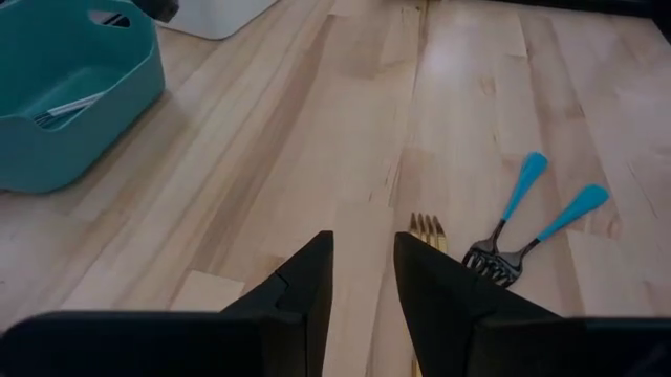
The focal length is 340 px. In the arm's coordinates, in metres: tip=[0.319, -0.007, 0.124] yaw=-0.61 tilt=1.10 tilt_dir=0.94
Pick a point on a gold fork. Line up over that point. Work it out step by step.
Gold fork: pixel (427, 230)
Spot straight below the gripper: (347, 368)
Error right in the picture ≈ 0.062 m
Error up in the picture ≈ 0.092 m
Picture right, in the arm's axes = (cos(yaw), sin(yaw)) = (cos(-0.61), sin(-0.61)) = (0.820, -0.573)
Picture up, in the arm's axes = (-sin(yaw), cos(yaw)) = (0.573, 0.820)
Move = error right * picture right + error up * picture up = 0.062 * (0.820, -0.573) + 0.092 * (0.573, 0.820) = (0.104, 0.040) m
Target = tip + move = (0.319, -0.007) + (0.104, 0.040) = (0.423, 0.033) m
Length of the move = sqrt(0.104^2 + 0.040^2) = 0.111 m
Lined up to begin with (within 0.02 m)? 0.111 >= 0.02, so no
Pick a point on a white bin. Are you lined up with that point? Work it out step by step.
White bin: pixel (211, 19)
Spot straight below the gripper: (347, 368)
Error right in the picture ≈ -0.163 m
Error up in the picture ≈ 0.384 m
Picture right, in the arm's axes = (cos(yaw), sin(yaw)) = (cos(-0.61), sin(-0.61)) = (0.820, -0.573)
Picture up, in the arm's axes = (-sin(yaw), cos(yaw)) = (0.573, 0.820)
Move = error right * picture right + error up * picture up = -0.163 * (0.820, -0.573) + 0.384 * (0.573, 0.820) = (0.086, 0.408) m
Target = tip + move = (0.319, -0.007) + (0.086, 0.408) = (0.405, 0.401) m
Length of the move = sqrt(0.086^2 + 0.408^2) = 0.417 m
Lined up (within 0.02 m)? 0.417 >= 0.02, so no
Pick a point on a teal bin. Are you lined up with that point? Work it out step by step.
Teal bin: pixel (73, 58)
Spot straight below the gripper: (347, 368)
Error right in the picture ≈ -0.298 m
Error up in the picture ≈ 0.303 m
Picture right, in the arm's axes = (cos(yaw), sin(yaw)) = (cos(-0.61), sin(-0.61)) = (0.820, -0.573)
Picture up, in the arm's axes = (-sin(yaw), cos(yaw)) = (0.573, 0.820)
Move = error right * picture right + error up * picture up = -0.298 * (0.820, -0.573) + 0.303 * (0.573, 0.820) = (-0.071, 0.419) m
Target = tip + move = (0.319, -0.007) + (-0.071, 0.419) = (0.248, 0.412) m
Length of the move = sqrt((-0.071)^2 + 0.419^2) = 0.425 m
Lined up (within 0.02 m)? 0.425 >= 0.02, so no
